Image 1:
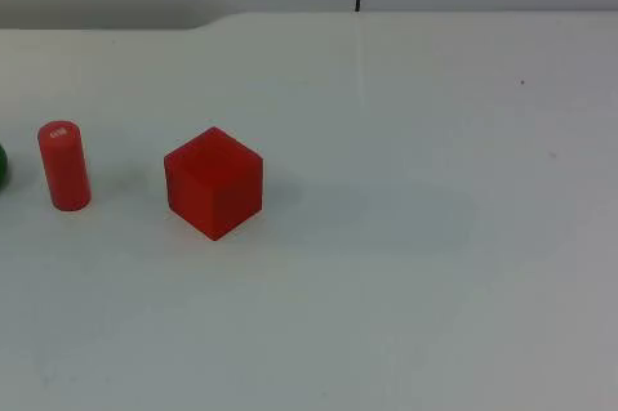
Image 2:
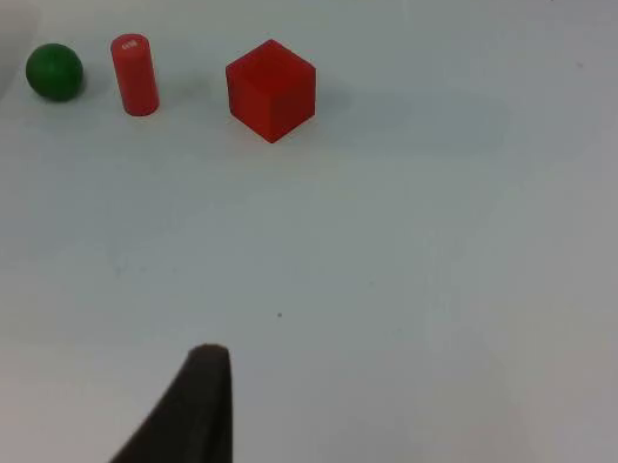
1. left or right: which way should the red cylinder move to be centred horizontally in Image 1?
right
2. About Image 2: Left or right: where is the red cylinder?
left
